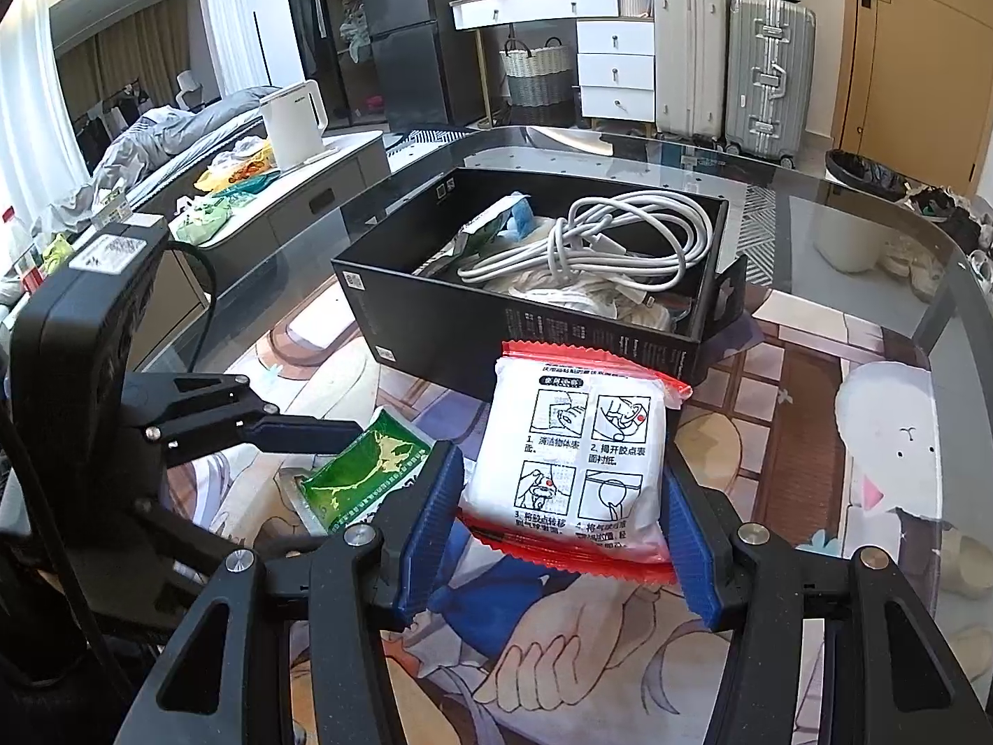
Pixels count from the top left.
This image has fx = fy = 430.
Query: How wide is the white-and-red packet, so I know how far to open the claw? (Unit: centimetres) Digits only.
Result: 4.8
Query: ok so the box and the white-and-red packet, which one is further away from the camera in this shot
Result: box
